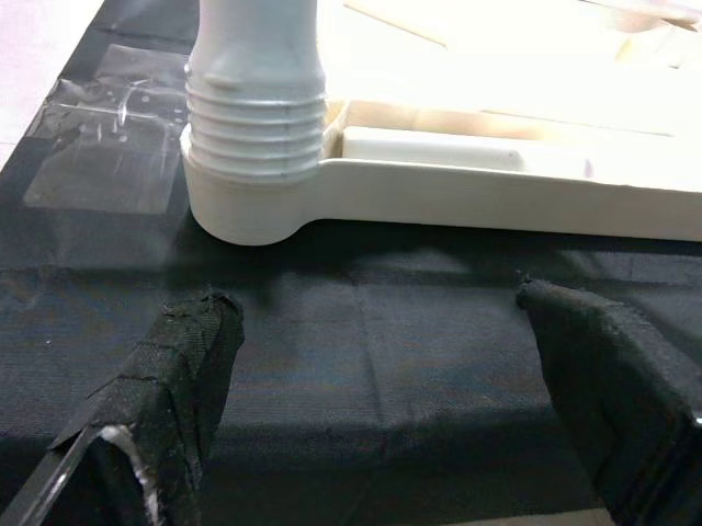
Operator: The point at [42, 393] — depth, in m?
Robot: I'd estimate 0.122 metres.
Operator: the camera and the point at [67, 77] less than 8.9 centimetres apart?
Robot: no
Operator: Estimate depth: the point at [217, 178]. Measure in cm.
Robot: It's 15.1 centimetres away.
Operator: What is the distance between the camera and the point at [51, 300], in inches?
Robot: Roughly 5.6 inches from the viewpoint.
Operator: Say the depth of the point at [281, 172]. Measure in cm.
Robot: Somewhere near 15.1 centimetres.
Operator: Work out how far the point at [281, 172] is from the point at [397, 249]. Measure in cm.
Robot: Somewhere around 6.4 centimetres.
